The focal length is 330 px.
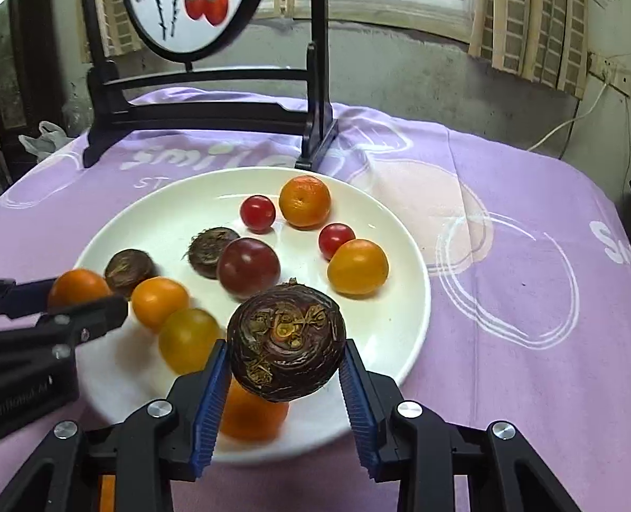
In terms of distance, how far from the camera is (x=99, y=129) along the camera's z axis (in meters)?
0.40

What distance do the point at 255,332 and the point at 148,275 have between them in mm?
147

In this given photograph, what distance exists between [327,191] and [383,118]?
25.2 centimetres

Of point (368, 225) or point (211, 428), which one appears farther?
point (368, 225)

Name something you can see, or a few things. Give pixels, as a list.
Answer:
- dark brown water chestnut [287, 340]

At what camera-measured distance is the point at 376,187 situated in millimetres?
324

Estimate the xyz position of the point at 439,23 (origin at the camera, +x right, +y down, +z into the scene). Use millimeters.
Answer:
(357, -638, 683)

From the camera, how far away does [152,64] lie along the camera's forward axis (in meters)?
0.95

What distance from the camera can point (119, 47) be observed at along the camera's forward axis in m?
0.78

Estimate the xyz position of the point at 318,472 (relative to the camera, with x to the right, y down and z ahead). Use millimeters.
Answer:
(4, 116, 147)

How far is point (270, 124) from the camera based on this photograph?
372 millimetres

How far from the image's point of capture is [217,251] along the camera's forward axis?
22.8 centimetres

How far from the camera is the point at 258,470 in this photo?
146 millimetres

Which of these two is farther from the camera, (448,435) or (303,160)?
(303,160)

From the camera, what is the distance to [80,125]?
3.582ft

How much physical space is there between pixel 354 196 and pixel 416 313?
0.12 metres

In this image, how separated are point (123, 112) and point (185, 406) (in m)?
0.50

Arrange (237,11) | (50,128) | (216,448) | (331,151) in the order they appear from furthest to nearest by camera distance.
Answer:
(50,128) > (331,151) > (237,11) > (216,448)
